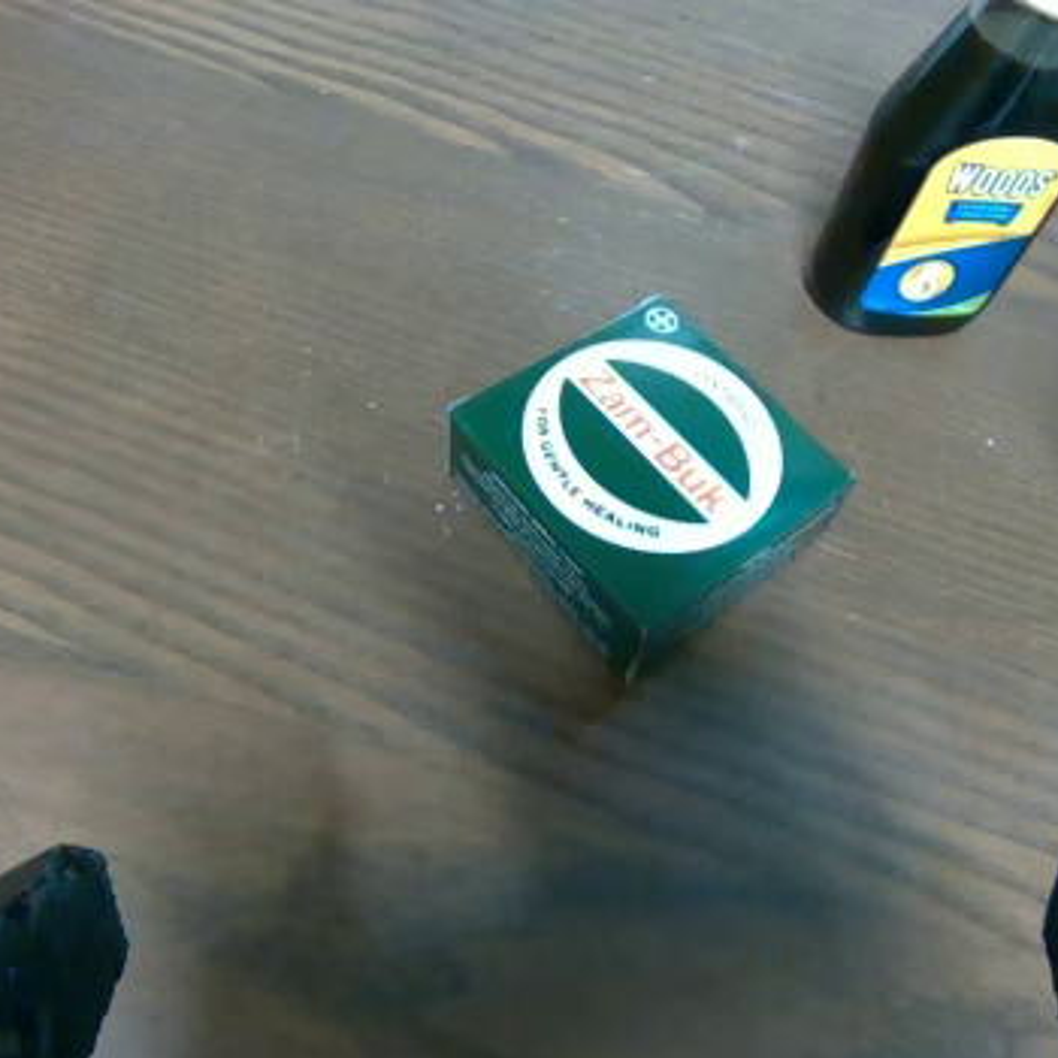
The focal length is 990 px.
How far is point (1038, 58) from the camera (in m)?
0.207
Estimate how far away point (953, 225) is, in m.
0.238
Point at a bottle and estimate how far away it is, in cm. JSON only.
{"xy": [965, 167], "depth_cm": 22.5}
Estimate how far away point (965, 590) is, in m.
0.232
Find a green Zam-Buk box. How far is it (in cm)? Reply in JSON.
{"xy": [657, 485], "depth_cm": 20.4}
